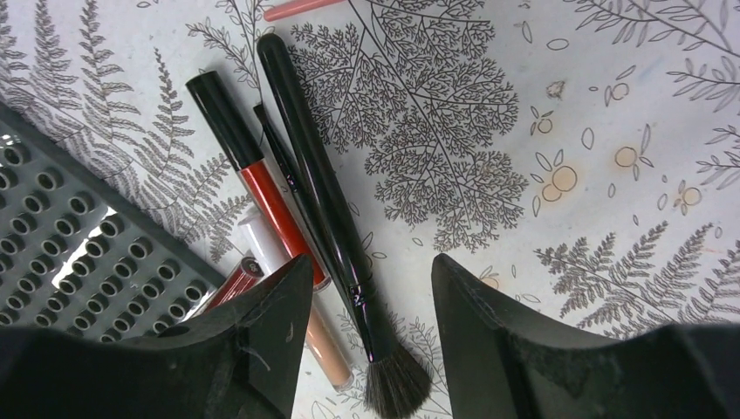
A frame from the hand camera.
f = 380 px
How far is the red-and-black stick at column 253, row 170 located from the grey studded plate at column 78, row 253?
106 millimetres.

Tell me the distance from the viewpoint to the red-and-black stick at column 253, row 170.
156 millimetres.

What's the camera depth reading for the black brush at column 318, row 188?
159 millimetres.

What's the camera's distance to the grey studded plate at column 78, row 253?
184 millimetres.

How far away from the viewer does the pale stick at column 326, row 350 sit?
196 millimetres.

Where along the depth axis is pixel column 193, row 98, counting from the camera?
149 millimetres.

what is distance of pixel column 435, row 291 to the camera
141 millimetres.

